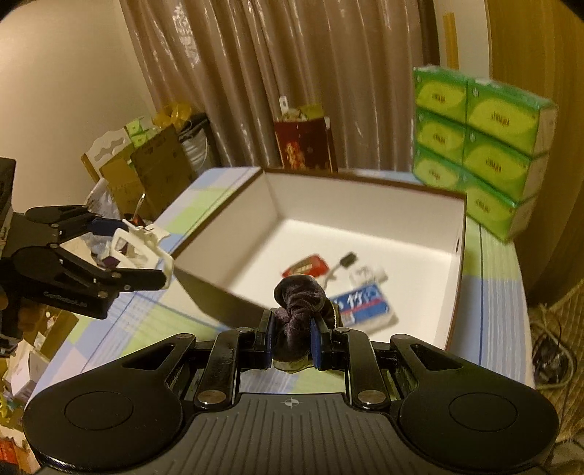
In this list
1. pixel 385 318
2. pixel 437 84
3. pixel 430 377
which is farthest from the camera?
pixel 437 84

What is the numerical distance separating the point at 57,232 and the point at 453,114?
56.1 centimetres

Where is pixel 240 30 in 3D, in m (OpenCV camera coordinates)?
(-0.260, -1.150, 1.045)

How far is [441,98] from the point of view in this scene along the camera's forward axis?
0.369m

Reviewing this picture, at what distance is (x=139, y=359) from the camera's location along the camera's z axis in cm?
7.0

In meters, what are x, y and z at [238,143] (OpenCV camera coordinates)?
(-0.337, -0.713, 1.644)

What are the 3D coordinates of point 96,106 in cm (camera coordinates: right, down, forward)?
(-127.6, -96.6, 126.1)

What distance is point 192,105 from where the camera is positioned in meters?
1.535

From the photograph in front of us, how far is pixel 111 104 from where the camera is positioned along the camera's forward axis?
134.9 cm

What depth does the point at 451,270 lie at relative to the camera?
344 mm

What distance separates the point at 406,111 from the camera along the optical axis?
116.0 centimetres

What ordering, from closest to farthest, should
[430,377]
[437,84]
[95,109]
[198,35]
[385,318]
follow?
[430,377], [385,318], [437,84], [198,35], [95,109]

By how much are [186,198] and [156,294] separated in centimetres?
32.6

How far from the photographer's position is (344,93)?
125.3 cm

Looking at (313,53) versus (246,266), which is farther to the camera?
(313,53)

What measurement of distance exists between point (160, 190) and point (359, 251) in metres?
1.157

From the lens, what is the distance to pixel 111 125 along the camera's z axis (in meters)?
1.413

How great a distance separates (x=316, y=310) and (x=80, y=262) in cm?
16.7

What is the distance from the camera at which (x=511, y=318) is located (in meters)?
0.283

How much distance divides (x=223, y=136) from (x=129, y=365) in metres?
1.784

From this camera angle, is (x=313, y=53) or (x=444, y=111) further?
(x=313, y=53)

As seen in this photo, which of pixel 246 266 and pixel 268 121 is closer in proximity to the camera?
pixel 246 266

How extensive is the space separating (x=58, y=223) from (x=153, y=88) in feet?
6.267
